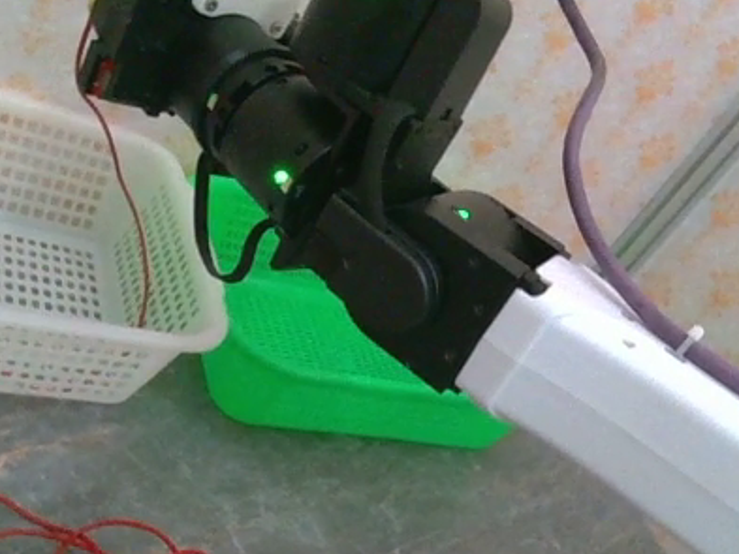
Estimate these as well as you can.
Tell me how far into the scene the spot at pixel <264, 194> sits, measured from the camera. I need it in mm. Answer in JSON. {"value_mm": 305}
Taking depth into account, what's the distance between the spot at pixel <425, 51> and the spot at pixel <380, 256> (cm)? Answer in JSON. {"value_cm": 7.4}
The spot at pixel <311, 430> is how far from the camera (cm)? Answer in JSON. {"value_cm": 62.2}
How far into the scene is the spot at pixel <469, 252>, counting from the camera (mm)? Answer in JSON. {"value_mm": 266}
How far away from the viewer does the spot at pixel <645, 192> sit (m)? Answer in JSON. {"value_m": 0.904}
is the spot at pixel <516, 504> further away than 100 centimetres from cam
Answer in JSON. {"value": false}
